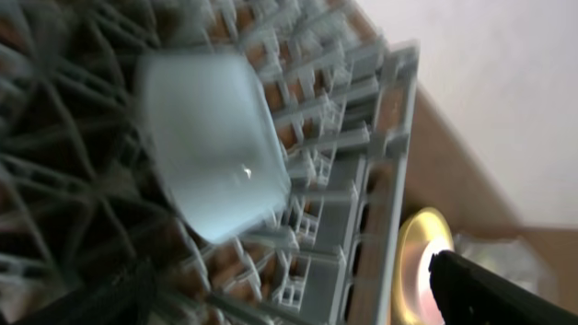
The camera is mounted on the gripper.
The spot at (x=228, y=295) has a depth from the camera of 24.5 cm.
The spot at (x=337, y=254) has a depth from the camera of 28.9 cm.
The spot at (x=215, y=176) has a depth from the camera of 13.9 cm.
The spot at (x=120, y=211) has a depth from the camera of 20.0 cm.
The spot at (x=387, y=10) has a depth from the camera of 42.7 cm.
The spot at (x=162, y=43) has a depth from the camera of 22.4 cm.
